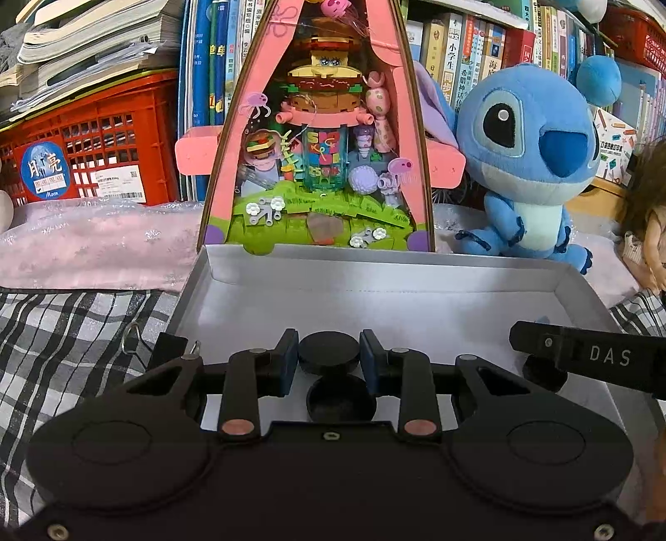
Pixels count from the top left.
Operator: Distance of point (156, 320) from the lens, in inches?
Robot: 6.6 in, roughly.
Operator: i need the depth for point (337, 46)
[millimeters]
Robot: Roughly 155 mm from the viewpoint.
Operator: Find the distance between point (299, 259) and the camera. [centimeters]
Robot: Close to 19.9 cm.
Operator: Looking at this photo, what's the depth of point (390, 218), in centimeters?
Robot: Estimated at 22.1 cm.
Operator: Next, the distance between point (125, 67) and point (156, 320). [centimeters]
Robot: The distance is about 20.6 cm.
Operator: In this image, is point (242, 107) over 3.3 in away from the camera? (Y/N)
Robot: Y.
